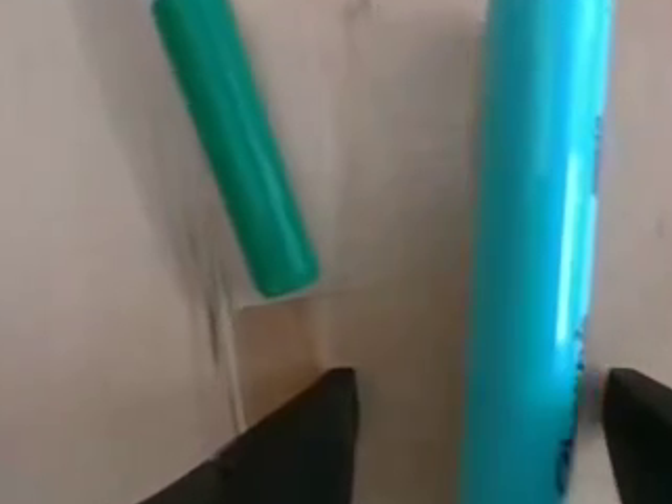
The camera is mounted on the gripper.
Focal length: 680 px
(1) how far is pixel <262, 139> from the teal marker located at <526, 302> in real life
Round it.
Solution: 4 cm
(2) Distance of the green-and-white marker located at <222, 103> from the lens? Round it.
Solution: 8 cm
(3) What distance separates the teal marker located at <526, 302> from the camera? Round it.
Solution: 7 cm
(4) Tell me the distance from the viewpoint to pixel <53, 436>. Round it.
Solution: 9 cm
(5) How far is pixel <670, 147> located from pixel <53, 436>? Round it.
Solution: 9 cm
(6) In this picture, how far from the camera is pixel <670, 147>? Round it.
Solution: 8 cm
